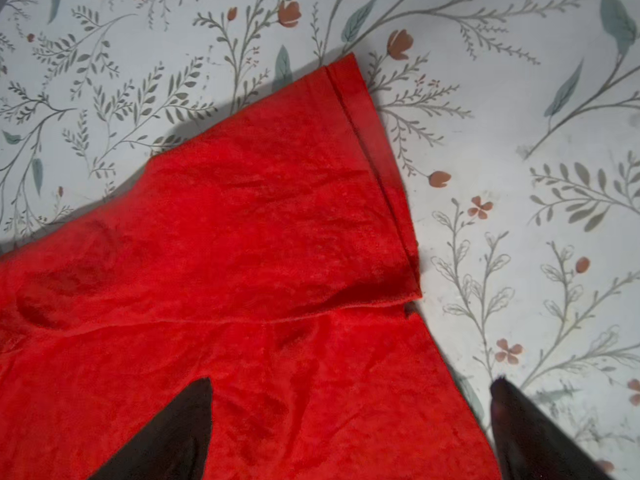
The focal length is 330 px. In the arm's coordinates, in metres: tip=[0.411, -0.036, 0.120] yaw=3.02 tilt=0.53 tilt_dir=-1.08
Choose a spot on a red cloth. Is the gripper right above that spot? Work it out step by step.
Red cloth: pixel (242, 273)
Spot straight below the gripper: (400, 301)
Gap right in the picture ≈ -0.105 m
Gap up in the picture ≈ 0.006 m
Picture right, in the arm's axes = (cos(yaw), sin(yaw)) = (cos(3.02), sin(3.02)) = (-0.993, 0.121)
Picture up, in the arm's axes = (-sin(yaw), cos(yaw)) = (-0.121, -0.993)
Move = gap right * picture right + gap up * picture up = -0.105 * (-0.993, 0.121) + 0.006 * (-0.121, -0.993) = (0.104, -0.019) m
Target = tip + move = (0.411, -0.036) + (0.104, -0.019) = (0.515, -0.055) m
Distance to move = sqrt(0.104^2 + (-0.019)^2) = 0.106 m
Lined up (within 0.02 m)? 0.106 >= 0.02, so no
